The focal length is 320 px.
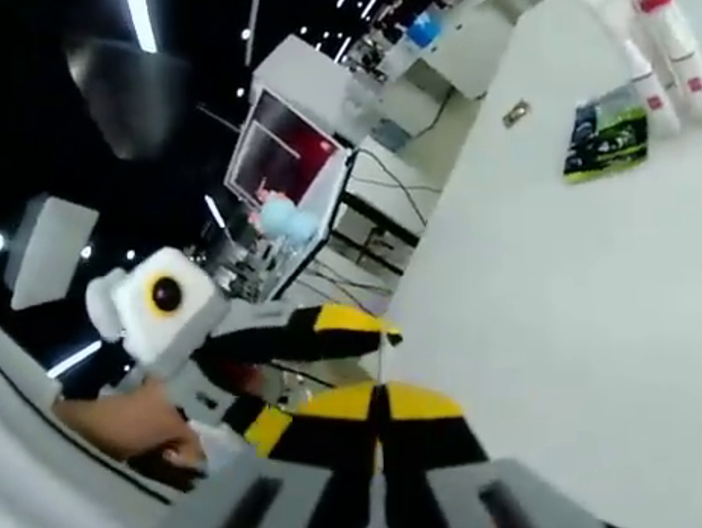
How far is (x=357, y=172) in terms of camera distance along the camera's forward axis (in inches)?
79.90

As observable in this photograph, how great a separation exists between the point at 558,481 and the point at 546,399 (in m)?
0.074

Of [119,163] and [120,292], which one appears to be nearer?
[120,292]

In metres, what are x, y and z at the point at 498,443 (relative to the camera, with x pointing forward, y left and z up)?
(0.226, -0.125, -0.161)

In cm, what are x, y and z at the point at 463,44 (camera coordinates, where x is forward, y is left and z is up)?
(216.1, -95.0, 190.3)

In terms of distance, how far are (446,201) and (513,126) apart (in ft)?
0.618

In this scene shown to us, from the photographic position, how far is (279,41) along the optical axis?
390.3 centimetres

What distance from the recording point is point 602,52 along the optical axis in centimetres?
30.1

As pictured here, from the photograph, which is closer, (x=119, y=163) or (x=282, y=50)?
(x=119, y=163)

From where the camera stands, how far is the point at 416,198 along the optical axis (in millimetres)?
2194

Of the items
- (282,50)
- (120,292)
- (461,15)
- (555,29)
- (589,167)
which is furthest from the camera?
(282,50)

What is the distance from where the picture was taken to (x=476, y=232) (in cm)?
42.9

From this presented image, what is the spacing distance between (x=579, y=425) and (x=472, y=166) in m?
0.485

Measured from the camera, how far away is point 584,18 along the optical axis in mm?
371

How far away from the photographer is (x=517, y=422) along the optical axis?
222mm

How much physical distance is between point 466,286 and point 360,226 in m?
2.363

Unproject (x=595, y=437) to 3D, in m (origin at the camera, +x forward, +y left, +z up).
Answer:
(0.151, -0.169, -0.130)

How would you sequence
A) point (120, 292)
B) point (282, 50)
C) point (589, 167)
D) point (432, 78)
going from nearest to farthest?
point (120, 292), point (589, 167), point (432, 78), point (282, 50)

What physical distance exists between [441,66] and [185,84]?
2.825 m

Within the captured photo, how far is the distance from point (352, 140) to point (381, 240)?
7.893 feet

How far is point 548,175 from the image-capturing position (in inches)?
13.28

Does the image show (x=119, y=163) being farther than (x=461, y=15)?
Yes

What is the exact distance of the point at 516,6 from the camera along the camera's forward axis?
1.873 m
